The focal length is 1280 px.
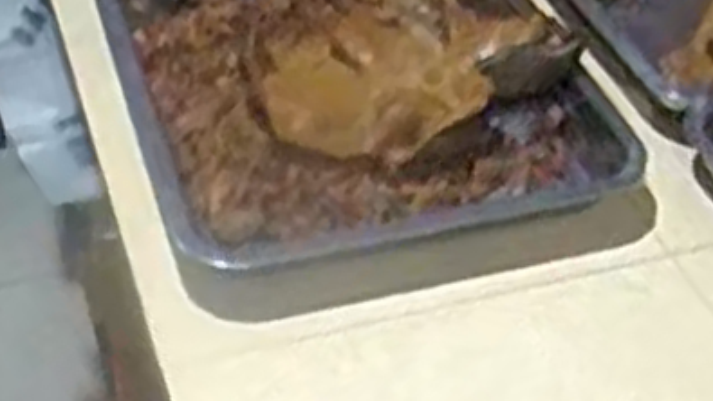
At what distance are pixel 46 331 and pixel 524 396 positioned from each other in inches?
55.86

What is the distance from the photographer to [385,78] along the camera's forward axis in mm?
813

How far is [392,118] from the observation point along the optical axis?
0.785 metres

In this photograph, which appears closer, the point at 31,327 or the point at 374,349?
the point at 374,349

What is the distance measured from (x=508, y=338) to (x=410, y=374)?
0.061m

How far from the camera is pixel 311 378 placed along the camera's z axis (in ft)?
2.225

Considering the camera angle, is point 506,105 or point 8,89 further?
point 8,89

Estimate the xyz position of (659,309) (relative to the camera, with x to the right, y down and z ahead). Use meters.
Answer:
(0.169, 0.061, 0.731)

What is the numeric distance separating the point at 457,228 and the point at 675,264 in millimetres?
128

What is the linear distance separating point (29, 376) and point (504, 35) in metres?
1.317

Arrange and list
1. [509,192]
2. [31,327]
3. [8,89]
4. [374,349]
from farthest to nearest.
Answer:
[31,327], [8,89], [509,192], [374,349]

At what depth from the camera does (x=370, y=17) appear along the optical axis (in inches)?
33.99

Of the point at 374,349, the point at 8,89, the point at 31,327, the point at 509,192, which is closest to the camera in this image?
the point at 374,349

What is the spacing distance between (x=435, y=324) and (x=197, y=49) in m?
0.280

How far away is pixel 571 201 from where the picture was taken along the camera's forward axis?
0.763 meters

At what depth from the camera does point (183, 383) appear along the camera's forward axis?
2.198 feet

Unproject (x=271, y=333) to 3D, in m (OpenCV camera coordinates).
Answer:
(-0.046, 0.072, 0.697)

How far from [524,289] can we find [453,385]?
0.272 feet

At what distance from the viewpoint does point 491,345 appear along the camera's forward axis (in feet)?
2.284

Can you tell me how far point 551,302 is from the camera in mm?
724

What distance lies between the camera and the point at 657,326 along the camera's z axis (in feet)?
2.367

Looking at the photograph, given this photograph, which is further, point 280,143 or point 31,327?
point 31,327

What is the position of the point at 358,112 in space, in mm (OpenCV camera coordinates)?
(1, -54, 788)
